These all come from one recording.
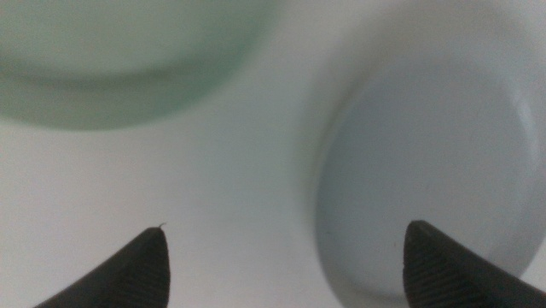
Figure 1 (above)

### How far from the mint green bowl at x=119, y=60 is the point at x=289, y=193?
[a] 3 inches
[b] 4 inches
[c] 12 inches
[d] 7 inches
[b]

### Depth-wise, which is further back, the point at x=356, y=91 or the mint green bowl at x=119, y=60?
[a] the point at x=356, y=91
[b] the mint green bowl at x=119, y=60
[a]

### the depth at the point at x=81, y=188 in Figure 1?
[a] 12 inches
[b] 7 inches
[b]

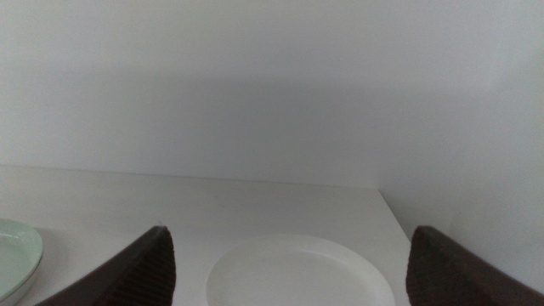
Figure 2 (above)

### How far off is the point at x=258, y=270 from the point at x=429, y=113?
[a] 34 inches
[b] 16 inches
[b]

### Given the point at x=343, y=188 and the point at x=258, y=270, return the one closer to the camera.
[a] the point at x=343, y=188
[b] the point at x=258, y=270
[b]

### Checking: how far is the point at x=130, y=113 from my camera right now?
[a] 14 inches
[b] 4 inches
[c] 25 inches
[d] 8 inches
[c]

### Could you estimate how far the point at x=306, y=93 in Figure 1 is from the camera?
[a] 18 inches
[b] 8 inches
[b]

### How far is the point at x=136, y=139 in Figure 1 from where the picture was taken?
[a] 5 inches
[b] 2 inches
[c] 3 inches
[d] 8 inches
[d]

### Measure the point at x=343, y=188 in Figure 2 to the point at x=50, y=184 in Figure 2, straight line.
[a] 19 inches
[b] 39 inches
[a]

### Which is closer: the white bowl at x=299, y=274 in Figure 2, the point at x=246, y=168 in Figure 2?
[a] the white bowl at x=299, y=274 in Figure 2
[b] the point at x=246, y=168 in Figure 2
[a]

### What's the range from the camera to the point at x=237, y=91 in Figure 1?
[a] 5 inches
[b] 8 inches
[b]

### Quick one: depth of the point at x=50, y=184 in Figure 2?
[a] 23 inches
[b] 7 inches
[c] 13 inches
[a]

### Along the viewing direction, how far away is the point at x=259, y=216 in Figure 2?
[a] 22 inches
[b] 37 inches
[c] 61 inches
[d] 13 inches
[a]

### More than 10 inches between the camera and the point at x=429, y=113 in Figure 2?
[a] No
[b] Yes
[b]

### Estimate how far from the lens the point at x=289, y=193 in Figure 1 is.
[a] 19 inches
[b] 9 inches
[b]

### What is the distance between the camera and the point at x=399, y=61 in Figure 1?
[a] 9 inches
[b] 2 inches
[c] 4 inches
[a]

